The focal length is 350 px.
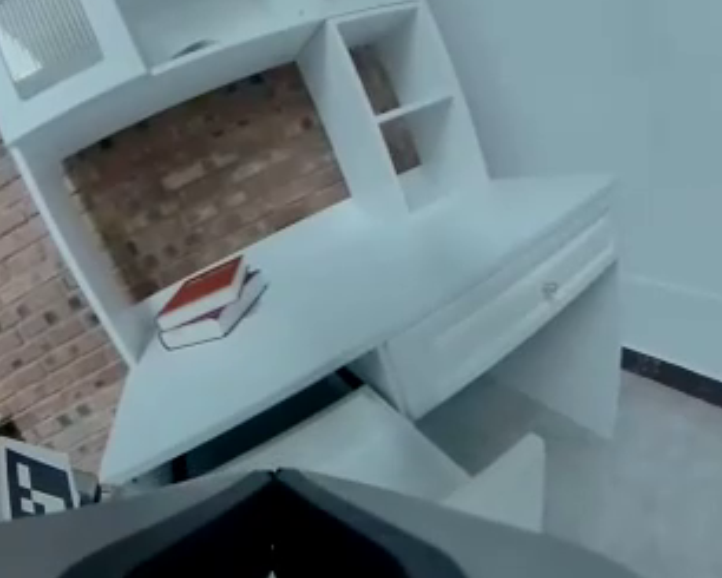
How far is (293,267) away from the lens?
0.82 m

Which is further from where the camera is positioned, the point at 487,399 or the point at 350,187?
the point at 487,399

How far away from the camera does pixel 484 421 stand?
117.5 centimetres

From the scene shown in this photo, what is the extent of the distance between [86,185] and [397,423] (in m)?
0.92

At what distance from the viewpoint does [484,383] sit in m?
1.32

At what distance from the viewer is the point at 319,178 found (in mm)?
1044

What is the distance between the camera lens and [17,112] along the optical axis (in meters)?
0.41

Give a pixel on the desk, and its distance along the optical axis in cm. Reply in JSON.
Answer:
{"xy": [461, 253], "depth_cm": 58.6}

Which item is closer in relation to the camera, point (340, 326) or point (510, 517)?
point (510, 517)

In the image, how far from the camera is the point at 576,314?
0.88 metres

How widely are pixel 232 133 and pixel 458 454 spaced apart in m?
1.18

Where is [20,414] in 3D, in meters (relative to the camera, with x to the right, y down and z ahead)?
(-0.979, 0.377, 0.710)

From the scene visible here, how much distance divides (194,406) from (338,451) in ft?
0.78

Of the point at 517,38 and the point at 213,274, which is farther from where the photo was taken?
the point at 517,38

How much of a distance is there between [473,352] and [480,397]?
0.83 meters

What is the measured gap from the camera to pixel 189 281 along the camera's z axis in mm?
755

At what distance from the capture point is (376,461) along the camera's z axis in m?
0.50

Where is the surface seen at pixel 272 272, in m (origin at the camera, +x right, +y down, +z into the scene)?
(-0.212, -0.041, 0.839)
